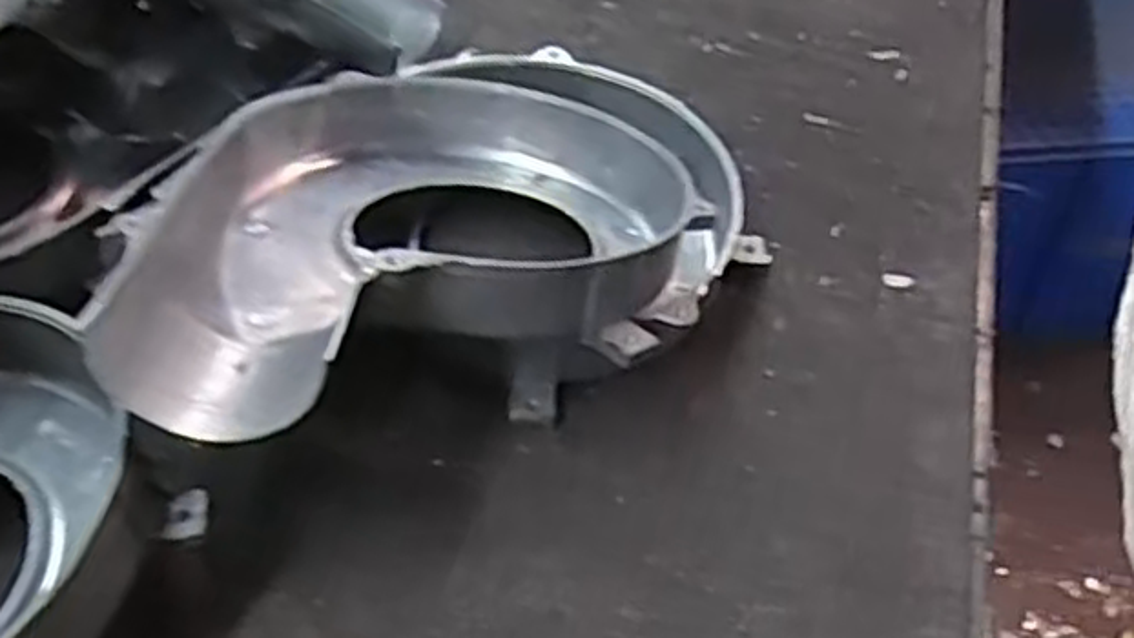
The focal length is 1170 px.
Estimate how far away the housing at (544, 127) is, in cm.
38.7
